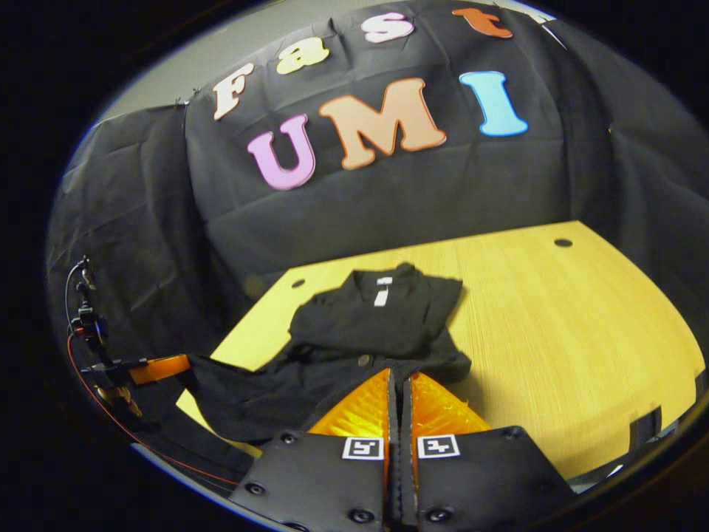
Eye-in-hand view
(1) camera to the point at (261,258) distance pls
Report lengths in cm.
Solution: roughly 110.8 centimetres
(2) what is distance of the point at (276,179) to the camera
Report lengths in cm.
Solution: roughly 87.2 centimetres
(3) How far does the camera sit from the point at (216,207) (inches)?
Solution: roughly 40.4 inches
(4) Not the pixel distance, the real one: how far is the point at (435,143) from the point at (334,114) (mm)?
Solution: roughly 354 millimetres
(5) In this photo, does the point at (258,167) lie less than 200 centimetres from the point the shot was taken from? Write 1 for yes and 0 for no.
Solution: 1
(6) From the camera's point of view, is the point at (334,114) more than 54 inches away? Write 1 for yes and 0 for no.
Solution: 0
